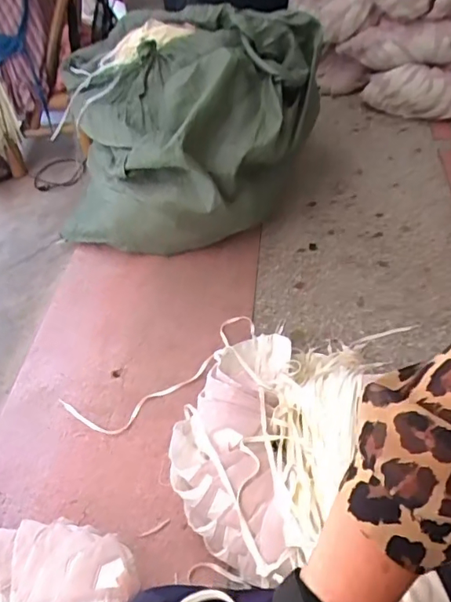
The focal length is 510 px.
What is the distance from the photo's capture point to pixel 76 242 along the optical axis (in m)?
1.431

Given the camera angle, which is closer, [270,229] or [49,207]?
[270,229]

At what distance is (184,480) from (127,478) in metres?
0.184

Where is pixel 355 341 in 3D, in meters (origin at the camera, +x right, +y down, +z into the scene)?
(0.289, 0.089, 1.143)

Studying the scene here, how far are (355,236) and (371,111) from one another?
2.501 ft

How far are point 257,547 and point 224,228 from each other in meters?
0.756

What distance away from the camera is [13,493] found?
938 mm

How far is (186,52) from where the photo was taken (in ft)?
3.843

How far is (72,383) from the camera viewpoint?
111.0 cm

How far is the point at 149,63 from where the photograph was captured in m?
1.216

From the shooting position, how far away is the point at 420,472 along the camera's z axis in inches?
10.84

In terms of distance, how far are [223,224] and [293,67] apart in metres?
0.386

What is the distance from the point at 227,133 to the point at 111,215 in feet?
1.210

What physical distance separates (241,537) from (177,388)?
15.21 inches

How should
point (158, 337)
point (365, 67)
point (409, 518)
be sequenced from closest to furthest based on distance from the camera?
point (409, 518) → point (158, 337) → point (365, 67)

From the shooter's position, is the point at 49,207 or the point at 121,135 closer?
the point at 121,135

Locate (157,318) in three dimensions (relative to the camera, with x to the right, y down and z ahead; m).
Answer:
(-0.164, 0.042, 1.235)

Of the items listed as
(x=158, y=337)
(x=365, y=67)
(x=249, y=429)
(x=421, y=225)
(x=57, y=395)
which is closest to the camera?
(x=249, y=429)

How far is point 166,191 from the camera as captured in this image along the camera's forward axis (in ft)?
3.802

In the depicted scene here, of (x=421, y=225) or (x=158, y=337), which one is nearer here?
(x=158, y=337)

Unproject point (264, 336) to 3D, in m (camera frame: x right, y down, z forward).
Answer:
(0.084, 0.076, 1.106)

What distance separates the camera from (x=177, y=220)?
1215 mm

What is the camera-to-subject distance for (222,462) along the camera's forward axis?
31.35 inches
